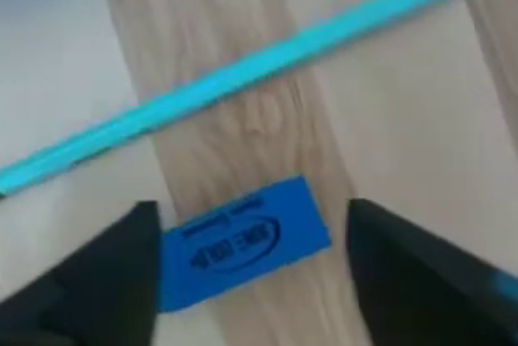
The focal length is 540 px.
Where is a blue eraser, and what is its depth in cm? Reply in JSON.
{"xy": [238, 242], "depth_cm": 14.3}
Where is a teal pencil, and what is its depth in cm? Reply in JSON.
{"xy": [247, 76], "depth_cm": 14.7}
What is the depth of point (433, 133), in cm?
14.8
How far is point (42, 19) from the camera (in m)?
0.154
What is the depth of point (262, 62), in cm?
14.7
